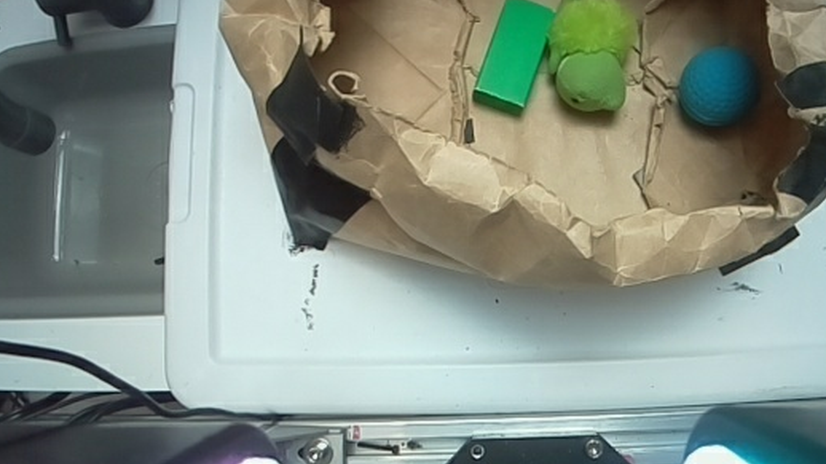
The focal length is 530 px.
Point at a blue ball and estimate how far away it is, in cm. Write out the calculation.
Position in the image: (718, 86)
Edges: (717, 47), (717, 128)
Size in the image = 128 - 47 = 81 px
Actual size ~ 4.2 cm
Distance from the camera = focal length * actual size / size in the image = 530 * 4.2 / 81 = 27.5 cm
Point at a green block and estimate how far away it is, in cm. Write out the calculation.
Position in the image: (512, 53)
Edges: (496, 107), (533, 2)
Size in the image = sqrt((533 - 496)**2 + (107 - 2)**2) = 111 px
Actual size ~ 6.5 cm
Distance from the camera = focal length * actual size / size in the image = 530 * 6.5 / 111 = 31.0 cm
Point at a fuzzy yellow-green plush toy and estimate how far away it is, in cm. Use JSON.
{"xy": [589, 47], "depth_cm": 27.3}
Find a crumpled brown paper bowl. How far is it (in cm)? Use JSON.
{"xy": [509, 208], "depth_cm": 18.9}
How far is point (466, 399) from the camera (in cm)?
28.6
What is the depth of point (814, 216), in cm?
29.8
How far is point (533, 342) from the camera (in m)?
0.290
